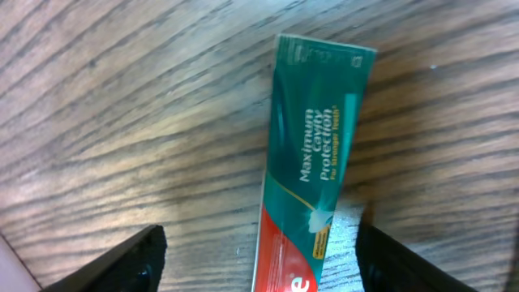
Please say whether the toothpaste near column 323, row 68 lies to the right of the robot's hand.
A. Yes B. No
A
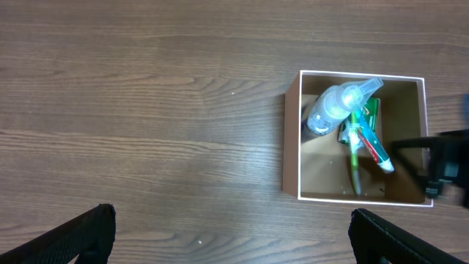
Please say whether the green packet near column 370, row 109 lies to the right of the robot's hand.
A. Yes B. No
A
